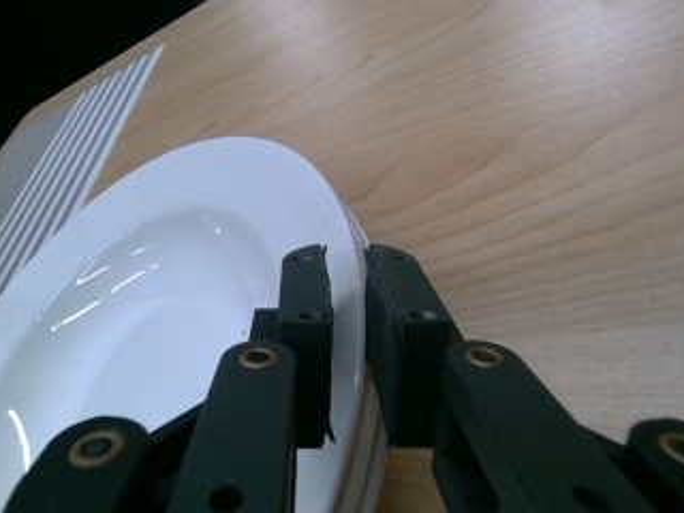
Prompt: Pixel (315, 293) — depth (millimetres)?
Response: 83 mm.

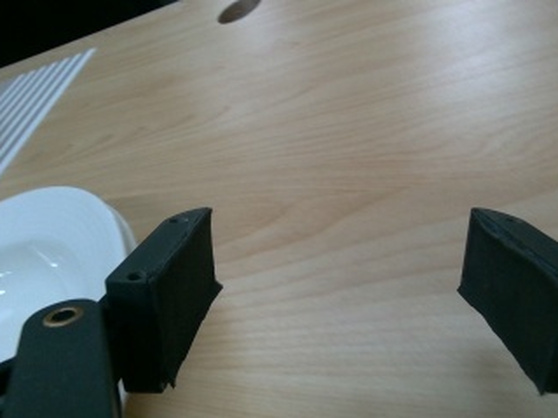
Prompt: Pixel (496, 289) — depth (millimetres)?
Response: 82 mm.

